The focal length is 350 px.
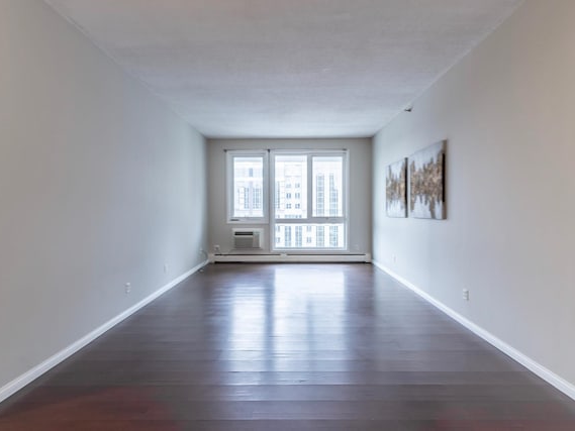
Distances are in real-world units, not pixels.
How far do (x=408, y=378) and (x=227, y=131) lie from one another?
5590 mm

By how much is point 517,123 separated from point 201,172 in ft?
18.4

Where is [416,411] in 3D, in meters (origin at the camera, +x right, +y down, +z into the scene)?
(0.75, 1.14, 2.05)

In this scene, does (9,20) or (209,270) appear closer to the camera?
(9,20)

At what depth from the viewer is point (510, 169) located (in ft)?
9.12

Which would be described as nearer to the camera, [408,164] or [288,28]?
[288,28]

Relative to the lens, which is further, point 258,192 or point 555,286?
point 258,192

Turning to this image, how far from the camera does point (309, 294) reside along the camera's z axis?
4791mm

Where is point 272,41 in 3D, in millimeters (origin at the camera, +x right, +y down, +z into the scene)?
(-135, -1543, 3128)

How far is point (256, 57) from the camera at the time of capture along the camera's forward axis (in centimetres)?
344

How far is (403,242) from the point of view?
5431 millimetres

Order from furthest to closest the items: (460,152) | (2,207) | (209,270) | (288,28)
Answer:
(209,270), (460,152), (288,28), (2,207)

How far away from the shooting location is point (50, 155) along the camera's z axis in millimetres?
2569

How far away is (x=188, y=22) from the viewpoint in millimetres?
2807

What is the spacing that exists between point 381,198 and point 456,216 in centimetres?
313

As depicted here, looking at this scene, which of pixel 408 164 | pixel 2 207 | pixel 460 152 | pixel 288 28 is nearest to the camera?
pixel 2 207

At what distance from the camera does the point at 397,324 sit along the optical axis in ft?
11.7

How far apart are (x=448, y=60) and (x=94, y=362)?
419cm

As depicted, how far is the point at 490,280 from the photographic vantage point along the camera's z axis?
304 cm

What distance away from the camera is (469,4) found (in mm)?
2586

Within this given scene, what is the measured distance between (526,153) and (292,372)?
2.33m

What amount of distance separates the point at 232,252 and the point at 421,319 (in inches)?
187

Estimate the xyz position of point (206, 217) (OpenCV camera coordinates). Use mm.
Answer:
(-1733, 44, 7534)
